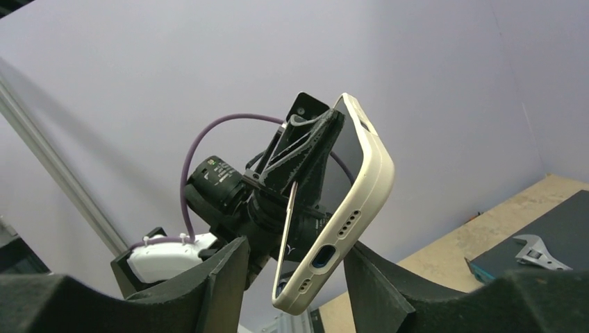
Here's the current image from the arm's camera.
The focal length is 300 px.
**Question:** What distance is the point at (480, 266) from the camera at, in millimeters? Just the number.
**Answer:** 583

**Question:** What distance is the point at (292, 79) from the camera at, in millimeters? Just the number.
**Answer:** 693

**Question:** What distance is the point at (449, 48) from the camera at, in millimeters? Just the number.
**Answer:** 708

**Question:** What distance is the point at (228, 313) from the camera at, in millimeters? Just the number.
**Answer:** 100

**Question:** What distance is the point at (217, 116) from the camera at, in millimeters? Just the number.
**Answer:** 695

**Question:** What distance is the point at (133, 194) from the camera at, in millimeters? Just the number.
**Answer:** 717

